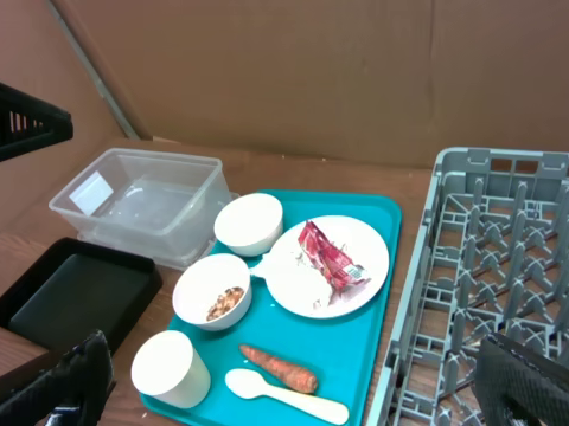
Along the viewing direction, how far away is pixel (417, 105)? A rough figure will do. roughly 61 cm
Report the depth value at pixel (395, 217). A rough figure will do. roughly 62 cm
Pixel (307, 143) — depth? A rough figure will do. roughly 79 cm
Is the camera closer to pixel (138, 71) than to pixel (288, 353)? nope
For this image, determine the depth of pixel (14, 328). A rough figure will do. roughly 68 cm
